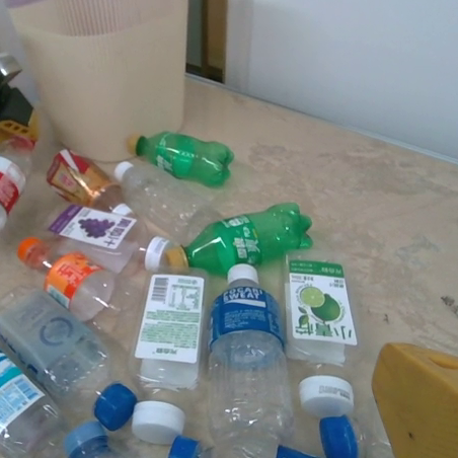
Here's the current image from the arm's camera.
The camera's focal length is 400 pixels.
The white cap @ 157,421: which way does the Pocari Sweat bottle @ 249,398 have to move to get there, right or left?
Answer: left
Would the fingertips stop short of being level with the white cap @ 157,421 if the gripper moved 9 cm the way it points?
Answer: yep
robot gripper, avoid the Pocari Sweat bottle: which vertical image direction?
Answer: up
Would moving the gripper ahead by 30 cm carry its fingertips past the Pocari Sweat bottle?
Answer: yep
